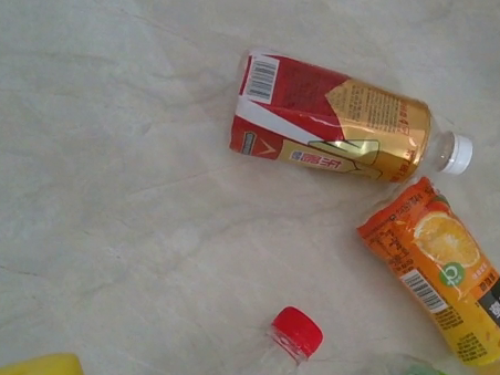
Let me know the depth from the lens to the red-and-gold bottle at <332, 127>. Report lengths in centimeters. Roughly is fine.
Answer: ~29 cm
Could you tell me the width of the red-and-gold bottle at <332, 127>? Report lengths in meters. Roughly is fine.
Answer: ~0.06 m
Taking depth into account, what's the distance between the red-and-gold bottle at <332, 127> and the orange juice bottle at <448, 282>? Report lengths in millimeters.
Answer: ~127 mm
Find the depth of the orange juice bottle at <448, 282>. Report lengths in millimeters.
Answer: ~281 mm
